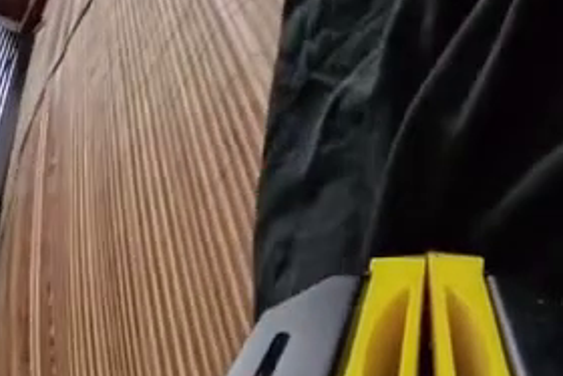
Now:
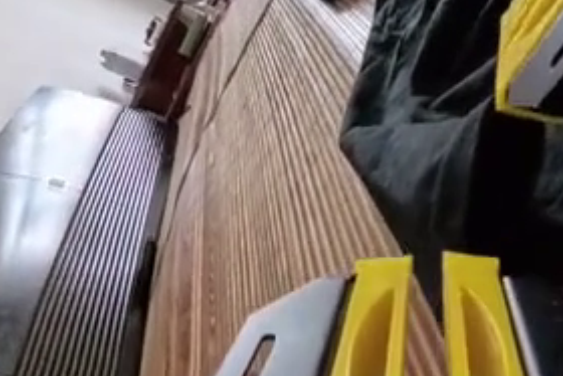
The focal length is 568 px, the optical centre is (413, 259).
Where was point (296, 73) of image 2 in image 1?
[163, 47]
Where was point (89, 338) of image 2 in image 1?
out of view
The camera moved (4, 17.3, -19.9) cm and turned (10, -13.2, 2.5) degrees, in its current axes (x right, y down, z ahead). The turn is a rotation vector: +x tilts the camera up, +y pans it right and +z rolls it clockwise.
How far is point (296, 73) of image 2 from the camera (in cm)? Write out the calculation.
Match in image 1: (163, 47)
Lens distortion: too large to triangulate
Depth by eye ≈ 86.3 cm
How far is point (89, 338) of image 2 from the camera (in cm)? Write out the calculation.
Match in image 1: out of view, so can't triangulate
Depth by eye ≈ 148.7 cm
